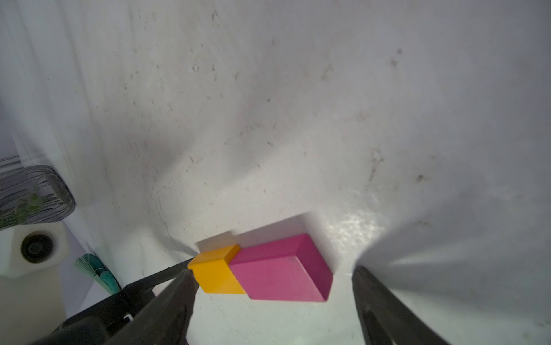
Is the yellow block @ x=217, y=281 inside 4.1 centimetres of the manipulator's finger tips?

No

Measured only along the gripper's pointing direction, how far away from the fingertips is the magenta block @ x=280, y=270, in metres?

0.007

